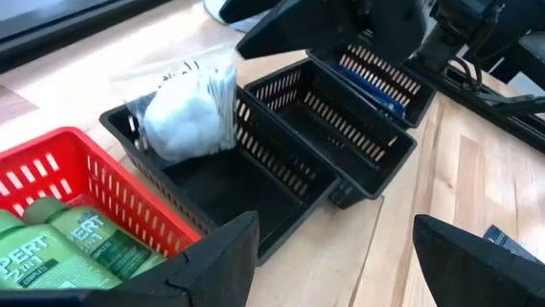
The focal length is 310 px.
Should a rope on the red slotted basket at 58,165 be pulled rightwards to centre it in the frame?
Answer:
Yes
To push the red slotted basket at 58,165 off the farther of the photo's left and right edges, which side of it do I poke, left or right?
Answer:
Left
